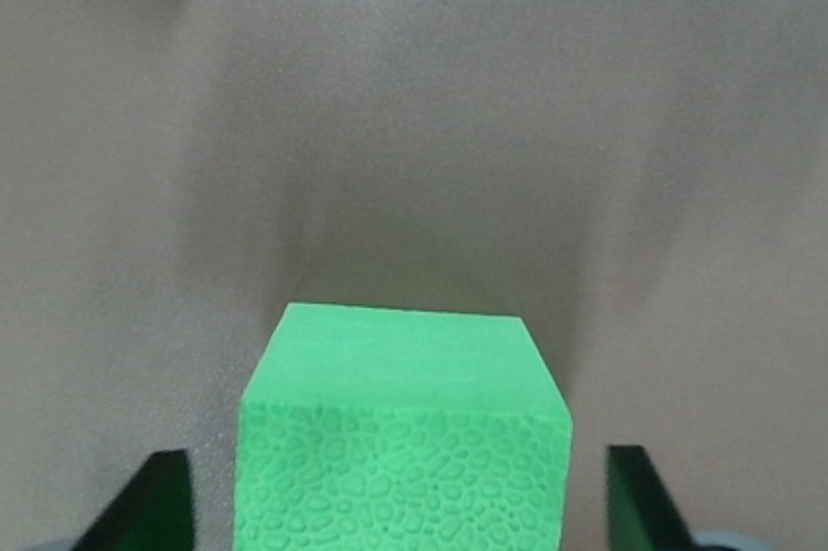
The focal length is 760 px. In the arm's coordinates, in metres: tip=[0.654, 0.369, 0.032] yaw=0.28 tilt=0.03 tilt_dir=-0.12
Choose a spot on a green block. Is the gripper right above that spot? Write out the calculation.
Green block: pixel (403, 483)
Spot straight below the gripper: (399, 465)
Error right in the image ~ 0.002 m
Error up in the image ~ 0.010 m, after correcting for the viewing angle (in raw pixels, the point is below the landing spot)
Image right, in the arm's axes = (cos(yaw), sin(yaw)) = (cos(0.28), sin(0.28)) = (0.961, 0.276)
Image up, in the arm's axes = (-sin(yaw), cos(yaw)) = (-0.276, 0.961)
Move = error right * image right + error up * image up = 0.002 * (0.961, 0.276) + 0.010 * (-0.276, 0.961) = (-0.001, 0.010) m
Target = tip + move = (0.654, 0.369) + (-0.001, 0.010) = (0.653, 0.379) m
Length of the move = sqrt((-0.001)**2 + 0.010**2) = 0.010 m
Lined up (within 0.02 m)? 0.010 < 0.02, so yes
